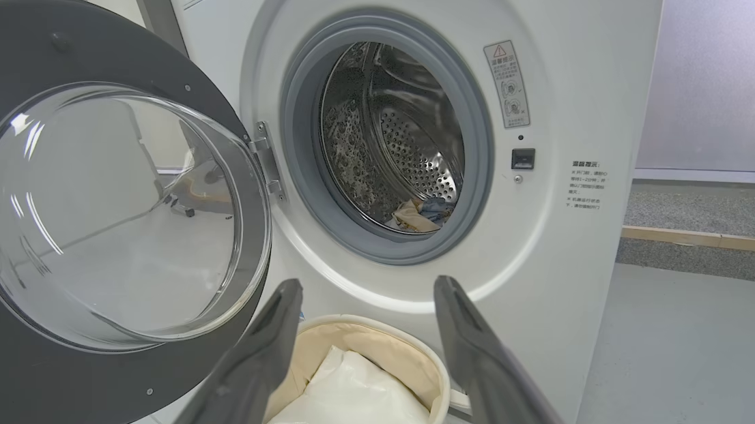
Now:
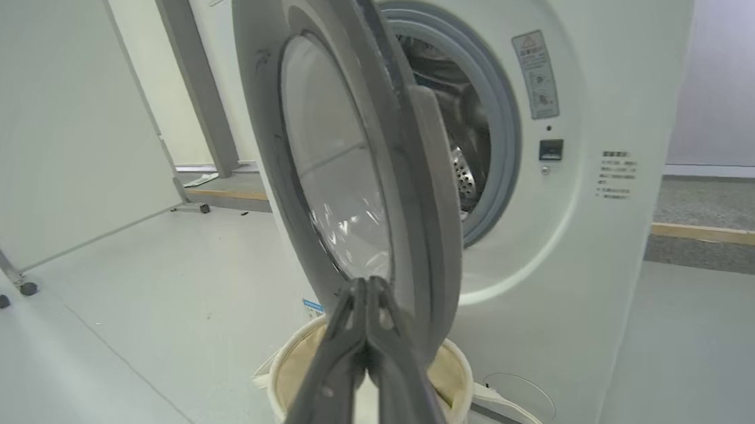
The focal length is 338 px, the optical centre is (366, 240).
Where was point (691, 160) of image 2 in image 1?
[668, 165]
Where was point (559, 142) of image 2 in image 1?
[531, 151]
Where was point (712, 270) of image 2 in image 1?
[687, 273]
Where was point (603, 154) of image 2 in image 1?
[573, 164]
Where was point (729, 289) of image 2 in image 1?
[704, 291]
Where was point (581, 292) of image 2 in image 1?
[554, 299]
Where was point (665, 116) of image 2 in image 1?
[632, 127]
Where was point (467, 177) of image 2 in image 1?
[448, 182]
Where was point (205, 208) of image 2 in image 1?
[191, 212]
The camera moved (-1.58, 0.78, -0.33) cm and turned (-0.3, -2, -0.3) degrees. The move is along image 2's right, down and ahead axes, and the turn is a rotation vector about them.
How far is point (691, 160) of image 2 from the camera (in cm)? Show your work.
Same point in image 1: (668, 165)
Lens distortion: too large to triangulate
Estimated depth ≈ 98.3 cm
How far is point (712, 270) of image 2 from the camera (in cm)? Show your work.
Same point in image 1: (687, 273)
Lens distortion: too large to triangulate
Estimated depth ≈ 82.4 cm
